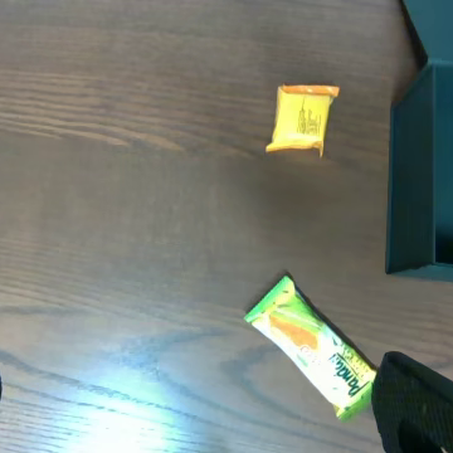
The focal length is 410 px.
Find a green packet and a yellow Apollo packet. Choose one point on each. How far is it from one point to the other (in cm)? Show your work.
Green packet: at (337, 370), depth ~ 36.3 cm
Yellow Apollo packet: at (303, 100), depth ~ 41.5 cm
Difference in the image plane ~ 25.8 cm
Depth difference = 41.5 - 36.3 = 5.2 cm
Distance = sqrt(difference in the image plane**2 + depth difference**2) = sqrt(25.8**2 + 5.2**2) = 26.3 cm
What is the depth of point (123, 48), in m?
0.472
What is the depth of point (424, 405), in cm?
7.5
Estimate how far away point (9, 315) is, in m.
0.416
